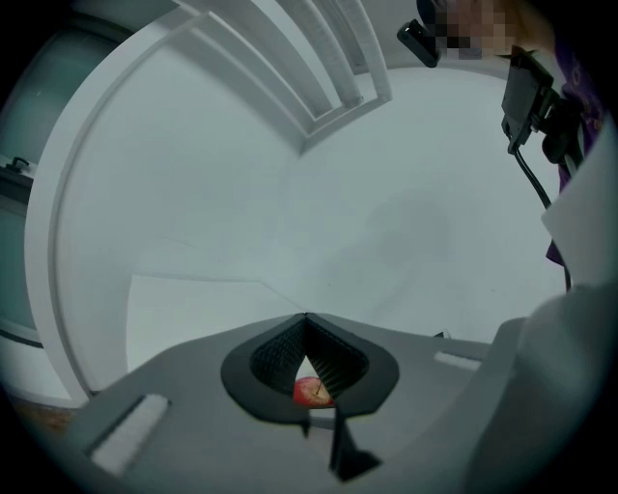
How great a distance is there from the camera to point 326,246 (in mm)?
648

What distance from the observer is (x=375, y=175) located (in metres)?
0.586

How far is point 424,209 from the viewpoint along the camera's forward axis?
0.463m

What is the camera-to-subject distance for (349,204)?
0.628 meters

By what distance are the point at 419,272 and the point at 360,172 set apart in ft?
1.645

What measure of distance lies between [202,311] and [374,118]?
117.5 cm

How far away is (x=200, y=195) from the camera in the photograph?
0.466 m

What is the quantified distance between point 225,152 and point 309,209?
0.464 meters

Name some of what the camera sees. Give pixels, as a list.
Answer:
- point (307, 329)
- apple (311, 391)

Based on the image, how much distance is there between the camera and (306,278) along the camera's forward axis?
67.2 cm

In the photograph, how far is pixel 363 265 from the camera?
55.3 centimetres

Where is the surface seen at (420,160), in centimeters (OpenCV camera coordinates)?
(48.1, -36.6, 48.6)

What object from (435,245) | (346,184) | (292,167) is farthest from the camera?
(292,167)

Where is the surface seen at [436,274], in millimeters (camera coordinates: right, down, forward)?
(447, 103, 409)

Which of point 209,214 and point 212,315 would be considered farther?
point 209,214

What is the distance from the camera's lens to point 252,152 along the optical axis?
1.921 ft

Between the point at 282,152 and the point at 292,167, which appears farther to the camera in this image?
the point at 292,167

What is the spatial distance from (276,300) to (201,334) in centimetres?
38.5
